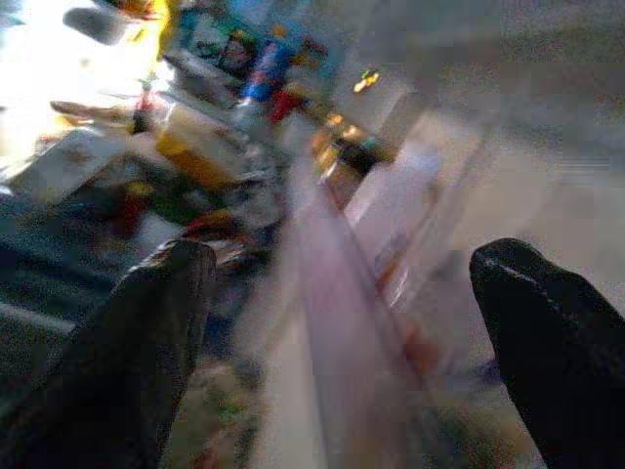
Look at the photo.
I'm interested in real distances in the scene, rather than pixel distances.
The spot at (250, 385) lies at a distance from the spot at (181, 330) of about 544 millimeters.
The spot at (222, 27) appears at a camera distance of 801 millimeters.
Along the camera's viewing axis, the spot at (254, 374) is 592 millimeters out.
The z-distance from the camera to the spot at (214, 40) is 807 millimeters.
